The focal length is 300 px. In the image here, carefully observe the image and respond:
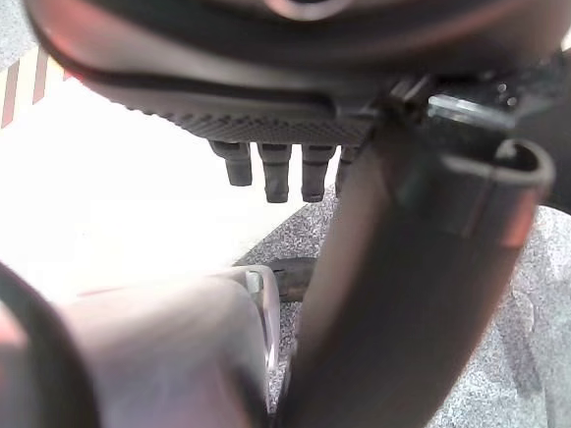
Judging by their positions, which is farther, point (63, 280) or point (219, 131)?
point (63, 280)

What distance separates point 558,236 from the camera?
1.780 ft

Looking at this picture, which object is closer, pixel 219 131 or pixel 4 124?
pixel 219 131

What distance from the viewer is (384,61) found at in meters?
0.049

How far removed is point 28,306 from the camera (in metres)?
0.084

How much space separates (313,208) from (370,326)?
465 mm

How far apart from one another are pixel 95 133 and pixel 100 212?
0.145m

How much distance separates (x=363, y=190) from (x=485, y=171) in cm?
2.2

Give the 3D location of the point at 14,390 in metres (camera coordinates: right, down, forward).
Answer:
(-0.060, 0.039, 0.065)

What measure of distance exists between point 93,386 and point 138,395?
0.041 ft

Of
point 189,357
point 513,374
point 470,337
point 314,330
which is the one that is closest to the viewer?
point 470,337

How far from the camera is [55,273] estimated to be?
0.523 meters

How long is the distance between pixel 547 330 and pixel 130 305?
2.294 ft

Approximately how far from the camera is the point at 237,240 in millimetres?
530

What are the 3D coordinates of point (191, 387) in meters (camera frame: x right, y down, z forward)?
(-0.031, 0.058, 0.098)

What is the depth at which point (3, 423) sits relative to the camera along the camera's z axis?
0.193 ft

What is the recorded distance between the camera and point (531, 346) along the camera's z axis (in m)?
0.519

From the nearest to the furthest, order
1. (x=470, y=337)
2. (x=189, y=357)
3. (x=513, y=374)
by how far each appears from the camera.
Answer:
(x=470, y=337) < (x=189, y=357) < (x=513, y=374)

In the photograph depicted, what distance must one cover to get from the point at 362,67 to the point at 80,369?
96mm

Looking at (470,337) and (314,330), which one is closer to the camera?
(470,337)

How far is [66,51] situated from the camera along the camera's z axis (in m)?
0.053

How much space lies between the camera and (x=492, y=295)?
0.053 m

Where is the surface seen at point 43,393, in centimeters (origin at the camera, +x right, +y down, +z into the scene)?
(-5.5, 4.1, 6.8)
